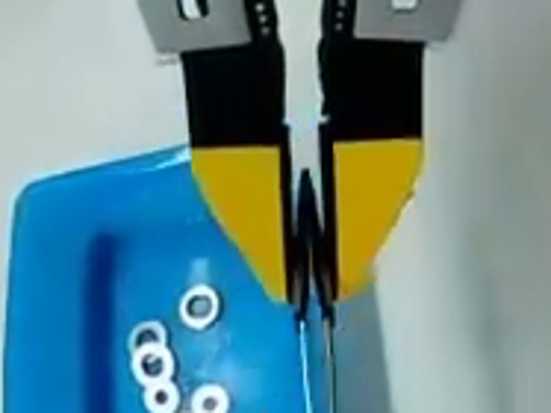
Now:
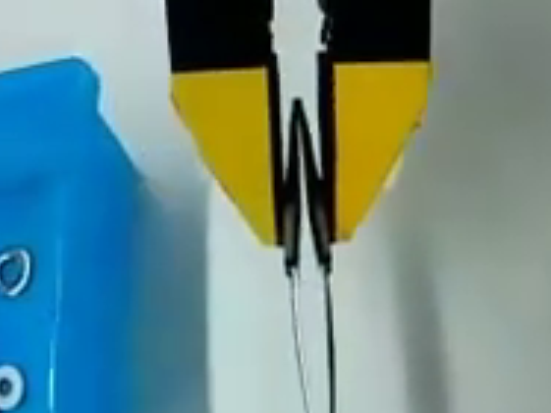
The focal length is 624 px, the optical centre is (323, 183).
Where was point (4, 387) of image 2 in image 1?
[209, 405]
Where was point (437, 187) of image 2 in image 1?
[550, 211]
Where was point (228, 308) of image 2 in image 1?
[397, 319]
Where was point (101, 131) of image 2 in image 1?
hidden
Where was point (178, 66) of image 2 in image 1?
moved
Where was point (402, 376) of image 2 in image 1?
[536, 360]
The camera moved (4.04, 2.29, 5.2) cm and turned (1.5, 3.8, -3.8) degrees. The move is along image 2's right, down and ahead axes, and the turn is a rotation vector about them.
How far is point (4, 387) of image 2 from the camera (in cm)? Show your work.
Same point in image 1: (209, 405)
Lens distortion: too large to triangulate
Depth by eye ≈ 18.8 cm
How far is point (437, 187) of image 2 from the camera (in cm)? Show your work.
Same point in image 1: (550, 211)
Lens distortion: too large to triangulate
Depth by eye ≈ 20.7 cm
